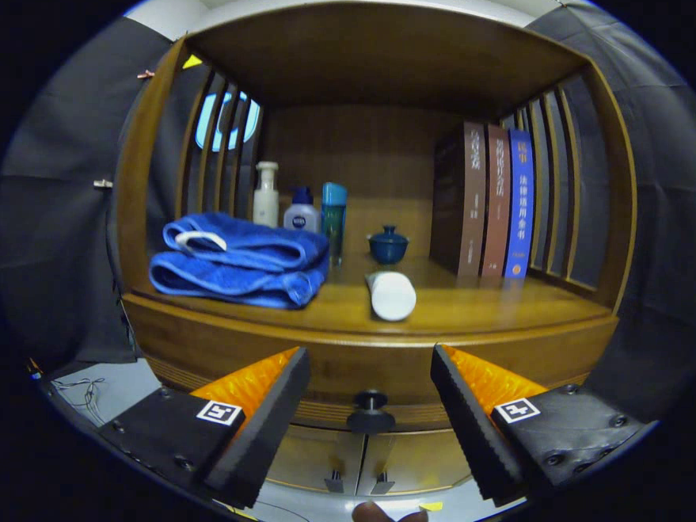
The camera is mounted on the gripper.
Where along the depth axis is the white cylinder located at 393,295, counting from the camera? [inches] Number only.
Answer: 8.6
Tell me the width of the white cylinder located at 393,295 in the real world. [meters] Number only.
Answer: 0.038
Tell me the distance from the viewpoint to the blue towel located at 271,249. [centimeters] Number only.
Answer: 26.8
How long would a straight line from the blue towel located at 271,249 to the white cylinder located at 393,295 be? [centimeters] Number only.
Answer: 14.4
